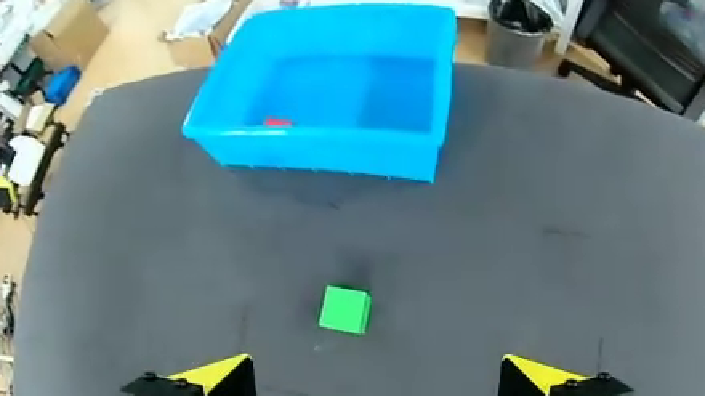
1. Is the statement that the blue plastic box near (340, 85) outsizes the green cube near (343, 308) in real life untrue?
(1) yes (2) no
(2) no
2. If the camera can't move and both are equally far away, which of the green cube near (343, 308) or the blue plastic box near (340, 85) would need a more telephoto setting to fill the picture?
(1) the blue plastic box (2) the green cube
(2) the green cube
